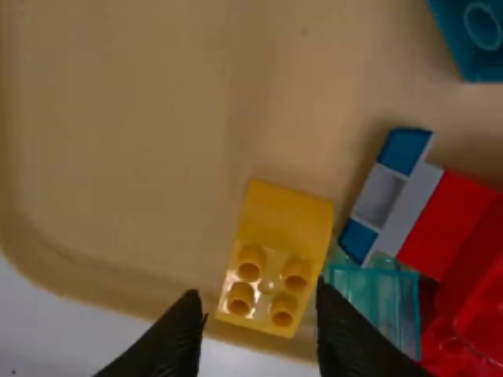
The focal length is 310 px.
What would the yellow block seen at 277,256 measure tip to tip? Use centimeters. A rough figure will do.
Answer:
Approx. 6 centimeters.
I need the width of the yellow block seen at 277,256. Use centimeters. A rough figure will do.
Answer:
Approx. 3 centimeters.
